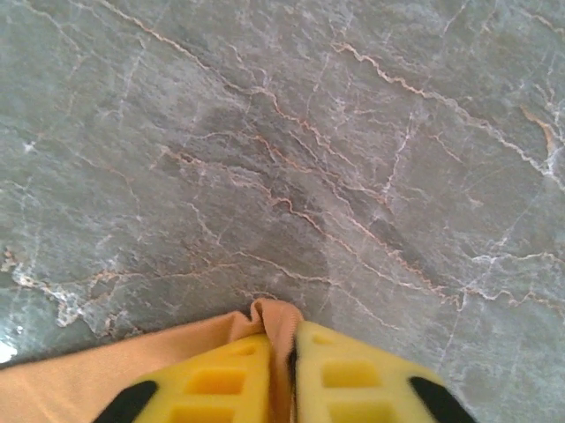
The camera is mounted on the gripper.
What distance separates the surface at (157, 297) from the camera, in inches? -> 3.5 in or so.
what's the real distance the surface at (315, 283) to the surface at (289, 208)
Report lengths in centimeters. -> About 2.2 cm, straight-line.
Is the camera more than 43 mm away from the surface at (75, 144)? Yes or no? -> yes
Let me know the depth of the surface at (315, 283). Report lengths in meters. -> It's 0.094 m away.
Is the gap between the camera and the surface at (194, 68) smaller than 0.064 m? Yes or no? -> no
